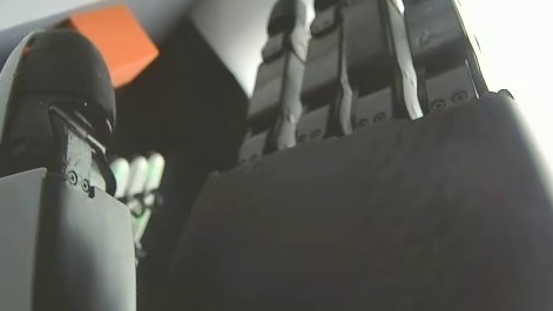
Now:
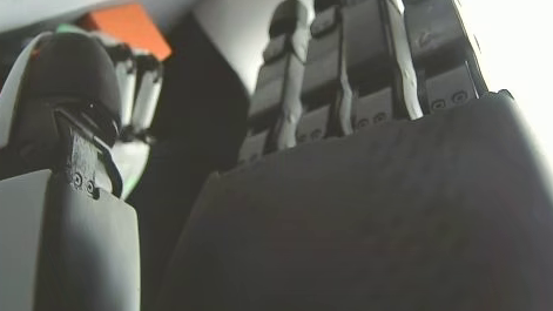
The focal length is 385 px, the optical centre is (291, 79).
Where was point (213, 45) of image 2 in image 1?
[210, 47]
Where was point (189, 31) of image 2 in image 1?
[185, 33]
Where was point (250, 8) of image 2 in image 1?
[244, 10]
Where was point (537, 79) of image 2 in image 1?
[534, 76]
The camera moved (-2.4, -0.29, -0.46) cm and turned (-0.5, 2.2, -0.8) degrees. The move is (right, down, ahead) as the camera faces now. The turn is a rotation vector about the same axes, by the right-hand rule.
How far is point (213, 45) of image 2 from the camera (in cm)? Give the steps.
Match in image 1: (210, 47)
Lens distortion: small
With the camera's turn undone = (210, 47) rotated by (0.5, -2.2, 0.8) degrees = (195, 42)
Parallax in x = 195 − 213 = -18 px
Pixels from centre = 195 − 291 = -96 px
Depth = (focal length × move right − pixels from centre × move ahead) / parallax = (385 × (-2.4) − (-96) × (-0.46)) / (-18) = (-924 − 44.16) / (-18) = -968.16 / (-18) = 53.8 cm
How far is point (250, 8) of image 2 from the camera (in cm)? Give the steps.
Match in image 1: (244, 10)
Lens distortion: small
With the camera's turn undone = (244, 10) rotated by (0.5, -2.2, 0.8) degrees = (230, 5)
Parallax in x = 230 − 250 = -20 px
Pixels from centre = 230 − 291 = -61 px
Depth = (focal length × move right − pixels from centre × move ahead) / parallax = (385 × (-2.4) − (-61) × (-0.46)) / (-20) = (-924 − 28.06) / (-20) = -952.06 / (-20) = 47.6 cm
